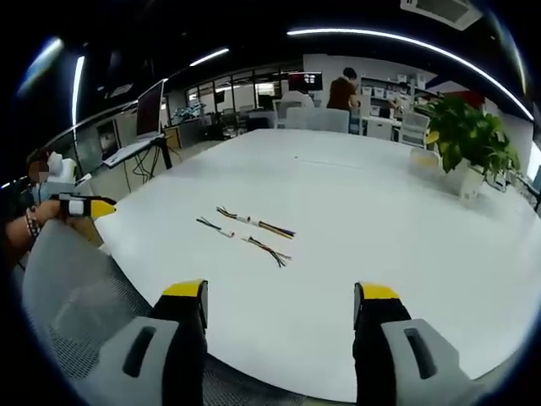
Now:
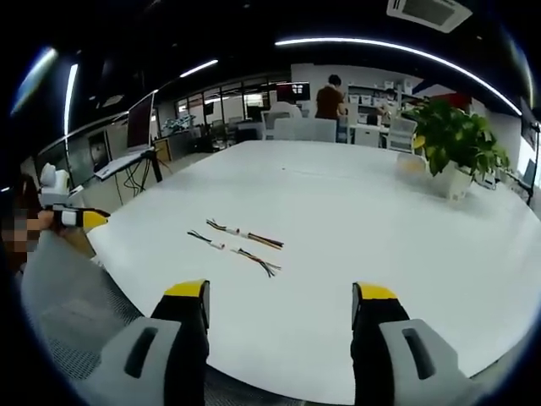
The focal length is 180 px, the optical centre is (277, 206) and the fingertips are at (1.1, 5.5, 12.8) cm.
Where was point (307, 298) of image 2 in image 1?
[316, 290]
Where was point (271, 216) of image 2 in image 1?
[283, 205]
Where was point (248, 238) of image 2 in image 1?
[258, 226]
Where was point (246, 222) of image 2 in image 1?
[257, 210]
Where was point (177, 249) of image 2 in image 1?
[185, 237]
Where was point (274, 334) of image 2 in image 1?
[281, 326]
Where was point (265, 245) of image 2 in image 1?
[276, 234]
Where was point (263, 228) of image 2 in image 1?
[274, 217]
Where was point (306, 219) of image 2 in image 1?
[318, 209]
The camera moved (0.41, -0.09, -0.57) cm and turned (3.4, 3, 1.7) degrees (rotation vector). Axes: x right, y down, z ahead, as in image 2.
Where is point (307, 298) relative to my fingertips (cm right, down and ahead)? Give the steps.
Same point in image 1: (316, 290)
Lens distortion: small
Without the rotation = (316, 290) rotated by (-3.4, -3, -1.7) degrees = (310, 301)
Disparity in x = 310 - 307 = 3 px, too small to triangulate
Depth by eye ≈ 20.6 cm
Right of the camera ≈ 3.8 cm
Down from the camera ≈ 11.7 cm
From the fingertips = (right, down, depth) - fingertips = (3.8, 11.7, 20.6) - (1.1, 5.5, 12.8) = (2.7, 6.2, 7.8) cm
Between the fingers? no
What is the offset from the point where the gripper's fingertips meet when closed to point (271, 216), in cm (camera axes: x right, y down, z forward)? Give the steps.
Same point in image 1: (283, 205)
Lens distortion: small
Without the rotation = (283, 205) rotated by (-3.4, -3, -1.7) degrees = (274, 216)
Disparity in x = 274 - 271 = 3 px, too small to triangulate
Depth by eye ≈ 37.5 cm
Right of the camera ≈ -1.1 cm
Down from the camera ≈ 2.1 cm
From the fingertips = (right, down, depth) - fingertips = (-1.1, 2.1, 37.5) - (1.1, 5.5, 12.8) = (-2.2, -3.4, 24.7) cm
Between the fingers? no
